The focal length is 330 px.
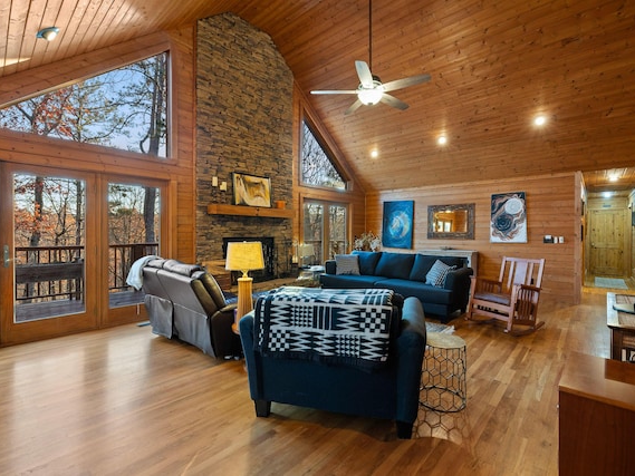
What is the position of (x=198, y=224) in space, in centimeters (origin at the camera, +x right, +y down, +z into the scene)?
(-193, -22, 538)

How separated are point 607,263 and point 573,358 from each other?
1031 centimetres

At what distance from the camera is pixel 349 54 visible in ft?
18.9

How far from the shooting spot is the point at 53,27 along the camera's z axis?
317cm

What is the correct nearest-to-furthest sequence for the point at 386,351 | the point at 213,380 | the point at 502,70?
the point at 386,351 → the point at 213,380 → the point at 502,70

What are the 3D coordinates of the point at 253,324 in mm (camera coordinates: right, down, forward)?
(-409, 564, 2134)

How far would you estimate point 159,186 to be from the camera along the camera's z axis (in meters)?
4.96

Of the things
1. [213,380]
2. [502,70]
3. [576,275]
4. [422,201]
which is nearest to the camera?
[213,380]

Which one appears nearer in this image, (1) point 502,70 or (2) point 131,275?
(2) point 131,275

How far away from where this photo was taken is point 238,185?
19.4ft

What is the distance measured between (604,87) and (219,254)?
20.8 ft

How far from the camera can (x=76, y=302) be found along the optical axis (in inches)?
167

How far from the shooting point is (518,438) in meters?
1.99

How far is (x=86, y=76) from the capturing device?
4226mm

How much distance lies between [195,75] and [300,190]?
9.65 feet

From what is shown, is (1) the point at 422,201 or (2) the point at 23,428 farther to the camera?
(1) the point at 422,201

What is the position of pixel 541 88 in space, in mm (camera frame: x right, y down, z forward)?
(3402, -2264, 4837)

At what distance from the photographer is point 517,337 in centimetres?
389

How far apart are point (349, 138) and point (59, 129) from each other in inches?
206

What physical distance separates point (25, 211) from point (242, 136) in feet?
10.8

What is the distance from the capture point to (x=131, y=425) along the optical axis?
86.1 inches

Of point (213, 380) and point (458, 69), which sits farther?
point (458, 69)

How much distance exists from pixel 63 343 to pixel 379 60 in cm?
611
